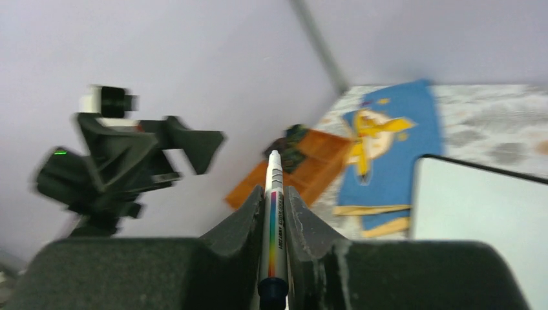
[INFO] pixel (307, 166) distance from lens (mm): 774
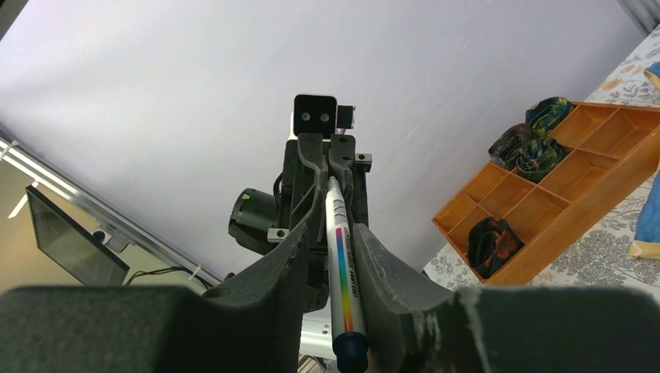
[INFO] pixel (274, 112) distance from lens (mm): 675
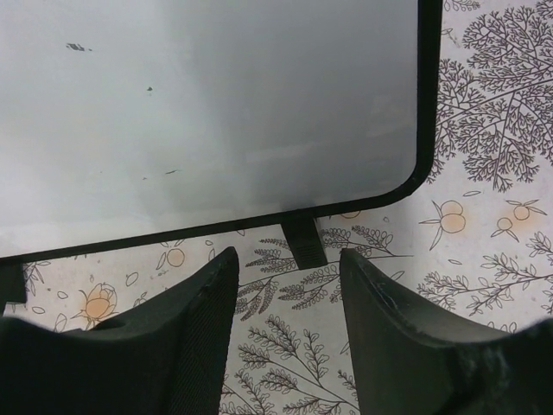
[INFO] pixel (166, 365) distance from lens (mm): 66
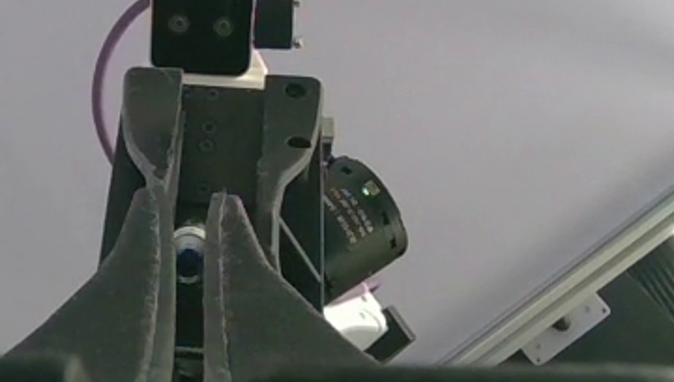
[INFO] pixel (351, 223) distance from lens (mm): 375
